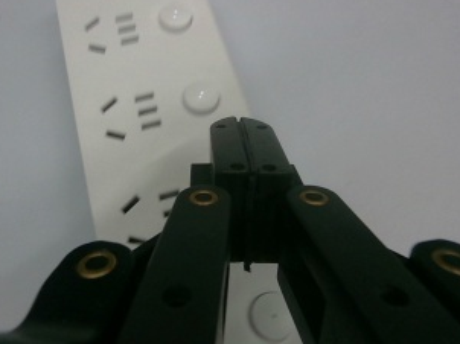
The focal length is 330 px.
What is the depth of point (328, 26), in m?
0.188
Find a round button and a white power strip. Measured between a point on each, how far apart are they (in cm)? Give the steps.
Round button: at (200, 93), depth ≈ 13.4 cm
White power strip: at (153, 79), depth ≈ 13.6 cm
Difference in the image plane ≈ 2.1 cm
Depth difference = 13.6 − 13.4 = 0.2 cm
Straight-line distance = √(difference in the image plane² + depth difference²) = √(2.1² + 0.2²) = 2.1 cm
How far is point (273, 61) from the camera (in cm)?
17.9
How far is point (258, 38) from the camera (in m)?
0.185
